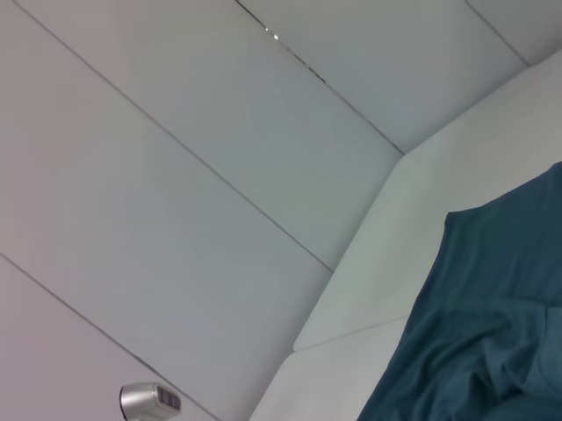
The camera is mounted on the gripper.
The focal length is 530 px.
[request] I'm trying to figure out if the spot at pixel (538, 72) or the spot at pixel (244, 184) is closer to the camera. Which?
[reply] The spot at pixel (538, 72)
[request] I'm trying to figure out if the spot at pixel (515, 323) or the spot at pixel (291, 28) is closer to the camera. Which?
[reply] The spot at pixel (515, 323)
[request] Between the spot at pixel (420, 157) and the spot at pixel (515, 323), what's the distance? Answer in cm. No need to be exact.
[reply] Approximately 75 cm
[request] Based on this photo, what's the distance between the spot at pixel (255, 54) and the spot at pixel (244, 184)? Answer in cm. No need to be exact.
[reply] Approximately 32 cm
[request] what is distance of the spot at pixel (255, 54) to the camera
Answer in cm. No need to be exact.
[reply] Approximately 123 cm
